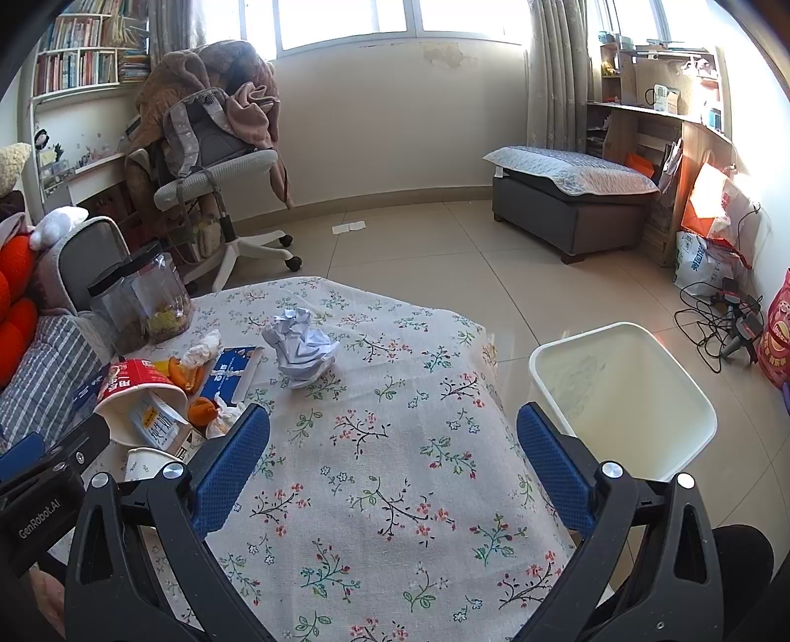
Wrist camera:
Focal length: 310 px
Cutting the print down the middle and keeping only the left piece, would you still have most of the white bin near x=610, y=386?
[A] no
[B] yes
A
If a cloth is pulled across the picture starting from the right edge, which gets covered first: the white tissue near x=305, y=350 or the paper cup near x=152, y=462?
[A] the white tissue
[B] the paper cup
A
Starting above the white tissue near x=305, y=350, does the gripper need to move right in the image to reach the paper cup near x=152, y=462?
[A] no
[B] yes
A
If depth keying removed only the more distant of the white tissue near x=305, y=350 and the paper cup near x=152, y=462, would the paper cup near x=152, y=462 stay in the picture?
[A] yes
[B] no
A
